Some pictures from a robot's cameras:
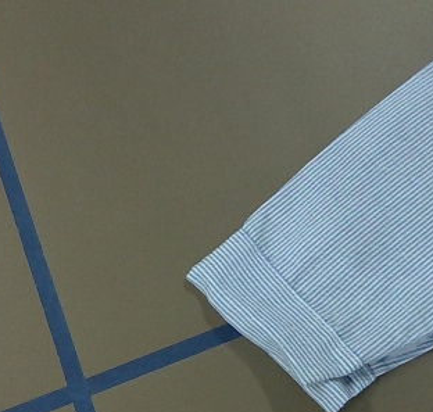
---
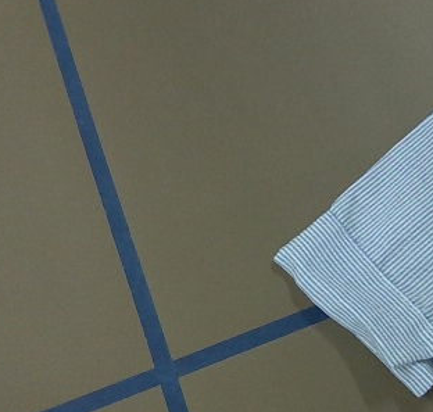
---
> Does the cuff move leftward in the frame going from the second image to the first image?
yes
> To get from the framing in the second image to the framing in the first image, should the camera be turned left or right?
right
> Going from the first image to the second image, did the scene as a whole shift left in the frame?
no
